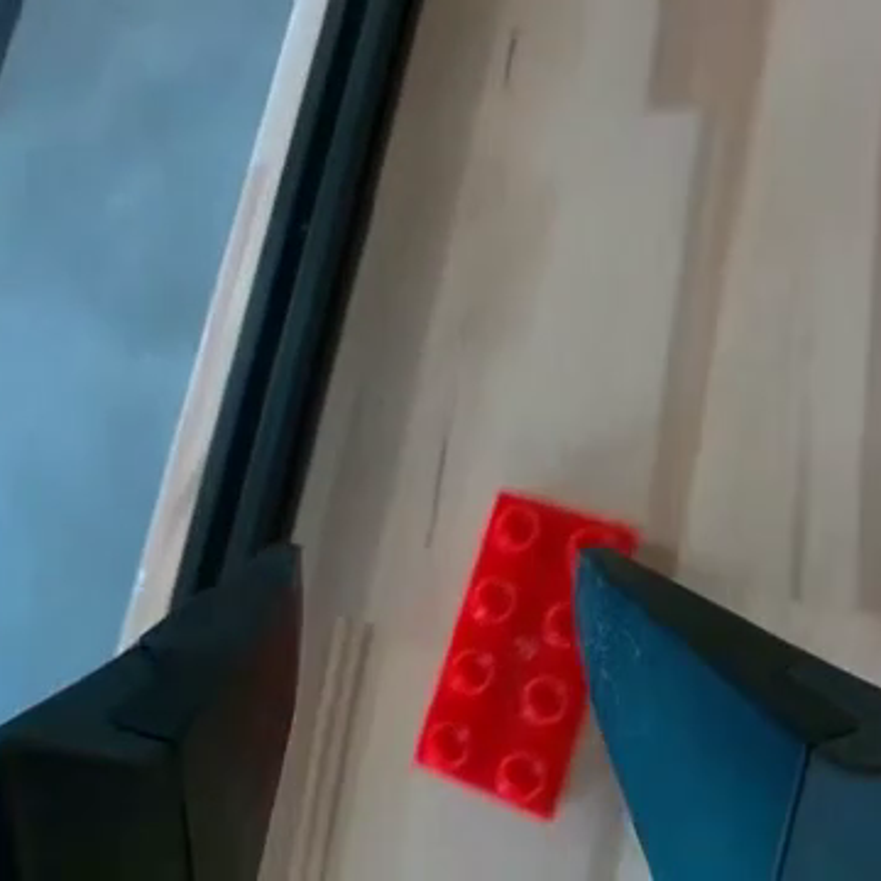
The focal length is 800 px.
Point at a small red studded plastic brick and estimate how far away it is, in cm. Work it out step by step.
Position in the image: (517, 659)
Endpoints: (482, 792), (568, 509)
Size in the image = √((568 − 482)² + (792 − 509)²) = 296 px
Actual size ≈ 6.2 cm
Depth = focal length × actual size / size in the image = 800 × 6.2 / 296 = 16.8 cm
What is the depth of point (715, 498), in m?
0.18
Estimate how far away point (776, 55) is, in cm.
19.2
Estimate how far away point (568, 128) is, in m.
0.21
